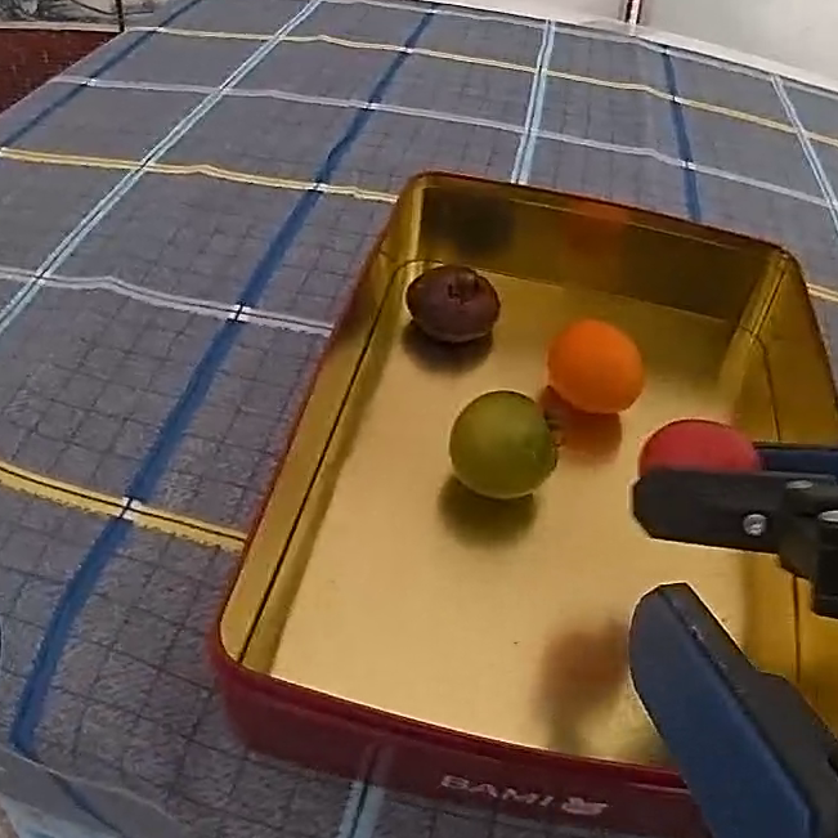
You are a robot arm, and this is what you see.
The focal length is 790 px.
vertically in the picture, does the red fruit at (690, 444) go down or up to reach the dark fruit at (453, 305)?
Up.
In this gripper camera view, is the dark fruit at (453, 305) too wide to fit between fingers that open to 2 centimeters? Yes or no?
Yes.
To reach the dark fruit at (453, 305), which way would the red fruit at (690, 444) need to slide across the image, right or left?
Left.
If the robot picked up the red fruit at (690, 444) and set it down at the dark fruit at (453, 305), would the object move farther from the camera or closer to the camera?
Farther.
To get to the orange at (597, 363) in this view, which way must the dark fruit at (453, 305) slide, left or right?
Right.
